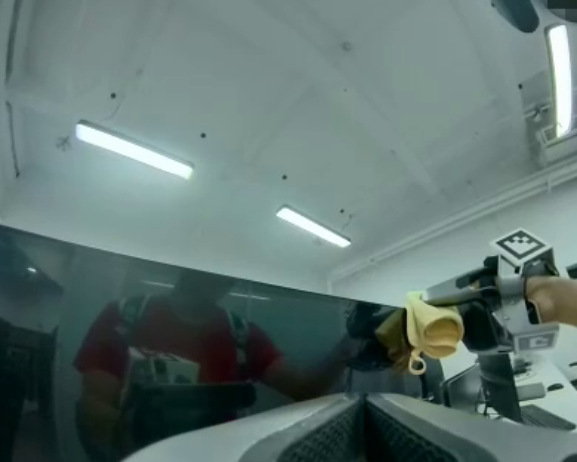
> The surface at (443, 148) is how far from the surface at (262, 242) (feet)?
10.3
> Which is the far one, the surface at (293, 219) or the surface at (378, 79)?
surface at (293, 219)
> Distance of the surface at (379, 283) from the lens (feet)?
11.5
